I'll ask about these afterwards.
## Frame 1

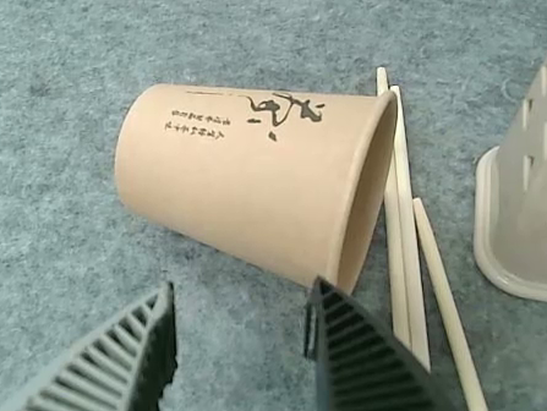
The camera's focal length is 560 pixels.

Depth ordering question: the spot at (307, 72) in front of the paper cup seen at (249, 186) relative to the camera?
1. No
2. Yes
1. No

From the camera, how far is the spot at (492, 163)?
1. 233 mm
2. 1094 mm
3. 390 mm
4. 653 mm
1. 233 mm

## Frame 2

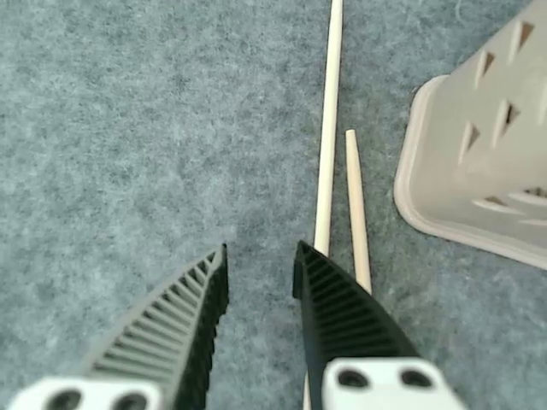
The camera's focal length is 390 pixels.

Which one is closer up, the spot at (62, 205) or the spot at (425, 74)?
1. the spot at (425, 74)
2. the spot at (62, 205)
2. the spot at (62, 205)

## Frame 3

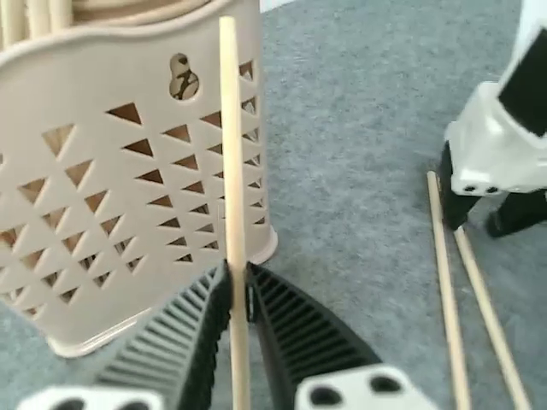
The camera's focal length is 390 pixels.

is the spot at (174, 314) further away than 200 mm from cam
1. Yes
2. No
2. No

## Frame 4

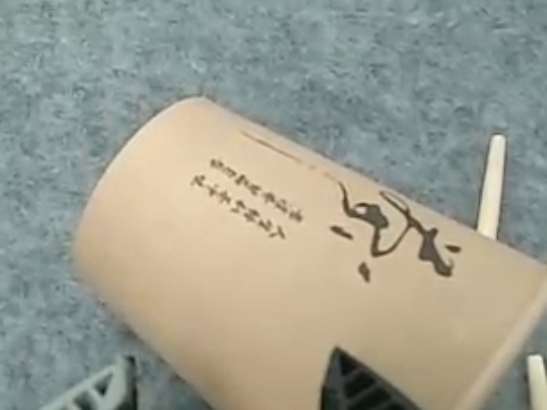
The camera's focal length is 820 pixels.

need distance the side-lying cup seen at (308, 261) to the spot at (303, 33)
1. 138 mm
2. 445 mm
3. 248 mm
1. 138 mm

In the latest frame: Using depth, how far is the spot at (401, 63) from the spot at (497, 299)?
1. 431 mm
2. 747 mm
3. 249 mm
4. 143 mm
4. 143 mm

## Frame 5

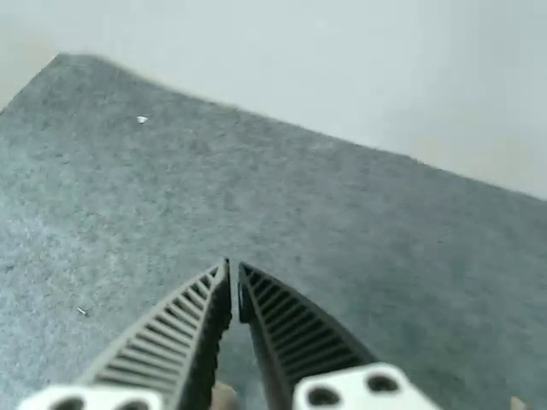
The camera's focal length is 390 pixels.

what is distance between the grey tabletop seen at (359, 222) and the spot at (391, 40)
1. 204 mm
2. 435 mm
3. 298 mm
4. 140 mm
4. 140 mm

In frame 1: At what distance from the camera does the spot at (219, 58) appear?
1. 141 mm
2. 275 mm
2. 275 mm

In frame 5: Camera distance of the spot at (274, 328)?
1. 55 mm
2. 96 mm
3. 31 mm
2. 96 mm

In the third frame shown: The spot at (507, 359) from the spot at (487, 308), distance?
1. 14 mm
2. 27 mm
2. 27 mm

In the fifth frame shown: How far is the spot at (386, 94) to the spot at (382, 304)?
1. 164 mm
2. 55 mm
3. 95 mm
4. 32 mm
1. 164 mm

